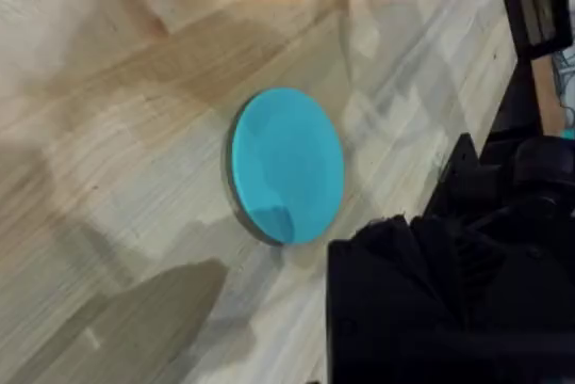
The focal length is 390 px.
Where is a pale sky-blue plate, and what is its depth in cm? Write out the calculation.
Position in the image: (286, 153)
Opposite edges: (287, 89), (287, 242)
Apparent size = 242 - 89 = 153 px
Real size ≈ 11.3 cm
Depth = focal length · real size / apparent size = 390 · 11.3 / 153 = 28.8 cm
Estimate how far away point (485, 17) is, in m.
0.68
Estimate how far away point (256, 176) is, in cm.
26.2
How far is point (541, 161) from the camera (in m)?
0.42
